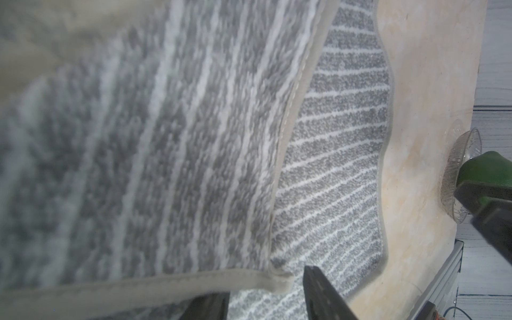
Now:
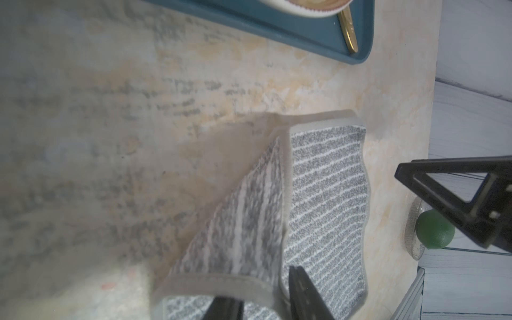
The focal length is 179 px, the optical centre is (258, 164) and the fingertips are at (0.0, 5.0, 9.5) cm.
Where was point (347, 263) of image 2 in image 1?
[354, 206]
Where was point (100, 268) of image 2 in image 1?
out of view
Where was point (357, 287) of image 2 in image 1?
[371, 249]
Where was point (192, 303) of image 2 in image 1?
out of view
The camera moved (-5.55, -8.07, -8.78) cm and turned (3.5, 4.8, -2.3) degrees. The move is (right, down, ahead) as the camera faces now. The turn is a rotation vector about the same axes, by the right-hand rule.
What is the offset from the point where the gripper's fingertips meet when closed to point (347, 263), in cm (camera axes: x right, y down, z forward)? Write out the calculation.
Same point in image 1: (354, 206)
Lens distortion: small, but non-square pixels can throw off triangulation
Depth ≈ 23.2 cm
Right of the camera ≈ 11.5 cm
Down from the camera ≈ 12.0 cm
From the fingertips = (right, down, depth) − fingertips = (11.5, 12.0, 23.2) − (0.0, 5.0, 9.5) = (11.5, 7.0, 13.7) cm
Would the fingertips close on that exact spot? no
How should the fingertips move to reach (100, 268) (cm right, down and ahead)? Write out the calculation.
Same point in image 1: out of view, so can't triangulate
Depth ≈ 9.1 cm
Right of the camera ≈ -8.1 cm
Down from the camera ≈ 5.0 cm
From the fingertips = (right, down, depth) − fingertips = (-8.1, 5.0, 9.1) − (0.0, 5.0, 9.5) = (-8.1, 0.0, -0.4) cm
Would the fingertips close on that exact spot? no
